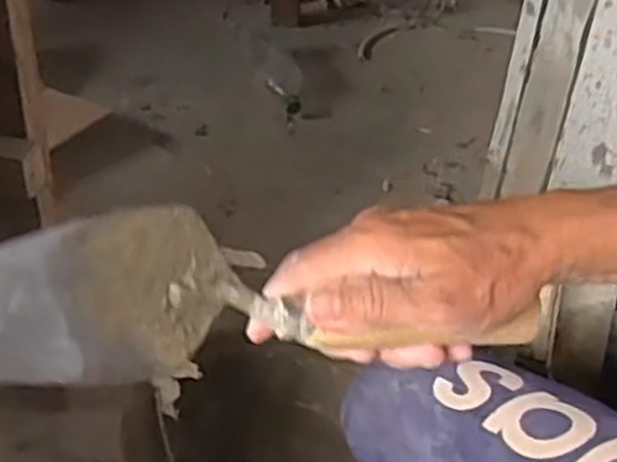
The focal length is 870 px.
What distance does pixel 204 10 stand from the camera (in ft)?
5.802

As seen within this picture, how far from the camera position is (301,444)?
0.787 m

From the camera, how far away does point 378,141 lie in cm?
147.4

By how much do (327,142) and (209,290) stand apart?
1.043 metres

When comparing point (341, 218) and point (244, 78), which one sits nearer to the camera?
point (341, 218)

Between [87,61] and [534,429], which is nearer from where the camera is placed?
[534,429]

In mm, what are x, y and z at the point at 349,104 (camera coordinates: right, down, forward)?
(73, -227, 1552)

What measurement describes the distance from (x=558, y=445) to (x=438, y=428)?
0.075m

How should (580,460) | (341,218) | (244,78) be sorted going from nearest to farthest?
(580,460) → (341,218) → (244,78)

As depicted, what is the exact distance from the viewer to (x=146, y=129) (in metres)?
1.409

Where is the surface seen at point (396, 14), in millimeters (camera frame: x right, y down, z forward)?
(195, -483, 1935)

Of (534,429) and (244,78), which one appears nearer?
(534,429)

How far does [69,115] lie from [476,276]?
110.6cm

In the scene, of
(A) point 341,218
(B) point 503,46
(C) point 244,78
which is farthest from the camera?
(B) point 503,46

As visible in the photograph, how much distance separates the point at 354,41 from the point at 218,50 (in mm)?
292

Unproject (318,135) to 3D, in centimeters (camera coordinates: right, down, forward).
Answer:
(1.6, -16.0, 145.0)

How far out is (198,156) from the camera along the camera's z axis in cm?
139.1

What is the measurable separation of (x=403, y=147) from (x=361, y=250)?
1096mm

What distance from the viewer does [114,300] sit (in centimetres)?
39.3

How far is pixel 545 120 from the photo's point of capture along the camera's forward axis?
3.738 feet

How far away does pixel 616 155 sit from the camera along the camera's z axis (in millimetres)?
1066

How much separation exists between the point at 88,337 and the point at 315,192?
0.958 meters

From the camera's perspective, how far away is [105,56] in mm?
1671
